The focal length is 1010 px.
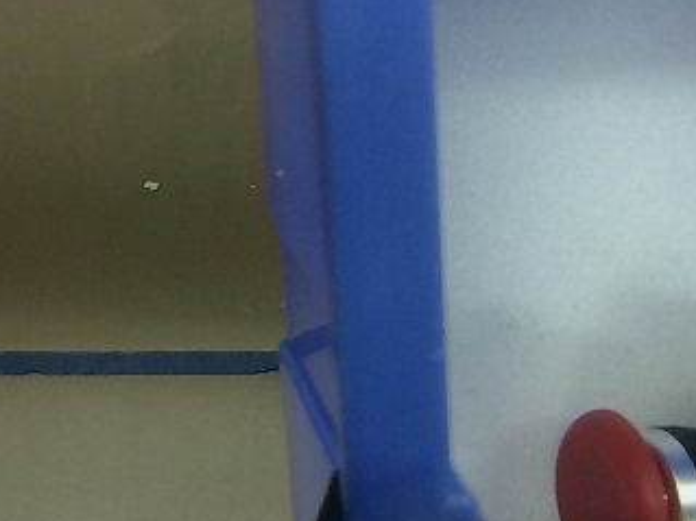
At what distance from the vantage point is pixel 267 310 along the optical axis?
386 mm

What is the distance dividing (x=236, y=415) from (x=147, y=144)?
0.111 meters

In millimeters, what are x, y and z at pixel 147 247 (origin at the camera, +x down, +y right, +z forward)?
(-5, -75, 376)

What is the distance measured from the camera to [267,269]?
15.01 inches

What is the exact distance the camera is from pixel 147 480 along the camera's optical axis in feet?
1.328

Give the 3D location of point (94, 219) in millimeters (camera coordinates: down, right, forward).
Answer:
(-15, -94, 371)

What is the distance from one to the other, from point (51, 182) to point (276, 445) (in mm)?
134

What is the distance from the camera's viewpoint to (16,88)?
35.5 centimetres

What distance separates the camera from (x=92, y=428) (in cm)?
39.7

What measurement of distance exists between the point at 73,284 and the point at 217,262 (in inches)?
2.16

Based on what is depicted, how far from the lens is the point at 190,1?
34.8cm

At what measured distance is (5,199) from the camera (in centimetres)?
36.8

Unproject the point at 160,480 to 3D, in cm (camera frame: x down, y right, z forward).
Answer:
(8.6, -7.4, 40.5)

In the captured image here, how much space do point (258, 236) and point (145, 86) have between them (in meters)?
0.069

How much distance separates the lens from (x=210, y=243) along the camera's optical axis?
0.376 meters

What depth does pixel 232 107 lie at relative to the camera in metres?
0.361
